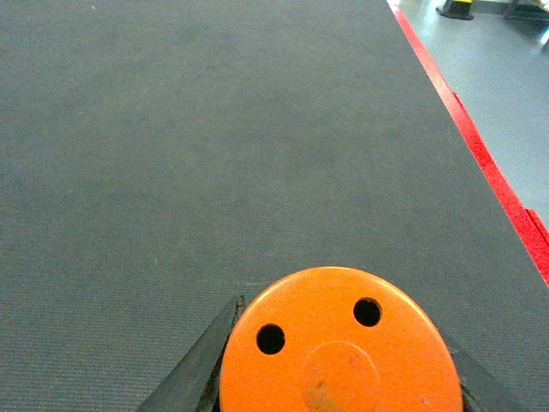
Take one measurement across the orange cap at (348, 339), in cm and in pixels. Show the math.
True size: about 4.3 cm
Edge pixels: (229, 339), (442, 339)
Size in pixels = 442 - 229 = 213 px
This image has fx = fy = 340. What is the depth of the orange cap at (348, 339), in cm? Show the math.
Distance = focal length * true size / size in pixels = 340 * 4.3 / 213 = 6.9 cm
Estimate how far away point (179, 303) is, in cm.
26.5
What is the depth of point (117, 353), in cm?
23.7
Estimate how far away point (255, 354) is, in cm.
6.8
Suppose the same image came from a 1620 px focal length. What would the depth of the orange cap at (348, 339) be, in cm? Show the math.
Distance = focal length * true size / size in pixels = 1620 * 4.3 / 213 = 32.7 cm
